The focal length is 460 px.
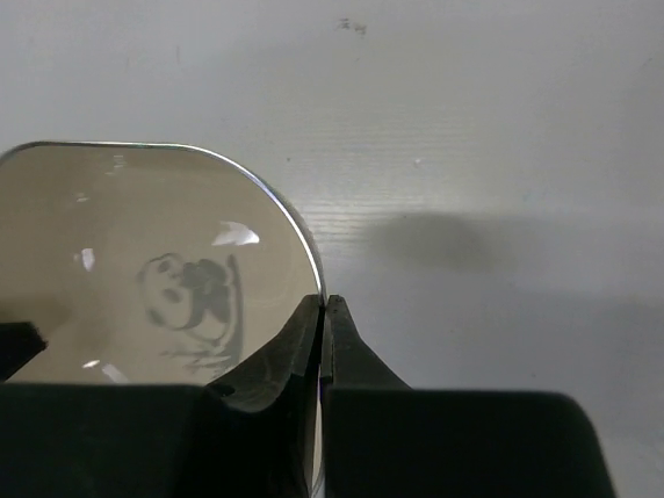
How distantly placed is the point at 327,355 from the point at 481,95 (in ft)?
0.907

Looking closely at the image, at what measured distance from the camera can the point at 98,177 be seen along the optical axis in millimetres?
180

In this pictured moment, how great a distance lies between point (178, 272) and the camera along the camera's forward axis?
7.31 inches

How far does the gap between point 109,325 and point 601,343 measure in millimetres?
285

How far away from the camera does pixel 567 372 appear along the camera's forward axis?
0.293m

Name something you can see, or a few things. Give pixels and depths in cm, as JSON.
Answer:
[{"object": "plate", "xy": [135, 265], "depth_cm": 19.0}]

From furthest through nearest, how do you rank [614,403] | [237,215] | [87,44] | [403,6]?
1. [87,44]
2. [403,6]
3. [614,403]
4. [237,215]

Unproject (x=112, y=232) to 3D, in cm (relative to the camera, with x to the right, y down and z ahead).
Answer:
(-9.0, -0.7, 18.8)

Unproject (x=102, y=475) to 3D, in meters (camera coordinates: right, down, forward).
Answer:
(-0.015, 0.015, 0.030)

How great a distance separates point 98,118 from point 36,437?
505 millimetres

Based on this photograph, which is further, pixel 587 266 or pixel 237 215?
pixel 587 266

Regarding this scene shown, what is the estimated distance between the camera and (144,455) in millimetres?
31

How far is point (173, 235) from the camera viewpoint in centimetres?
18.1

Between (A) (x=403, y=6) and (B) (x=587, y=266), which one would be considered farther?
(A) (x=403, y=6)

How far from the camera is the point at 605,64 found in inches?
11.21

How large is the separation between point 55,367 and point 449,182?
0.260m

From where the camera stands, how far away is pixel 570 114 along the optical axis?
0.293 m

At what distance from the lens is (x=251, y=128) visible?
39.2 cm
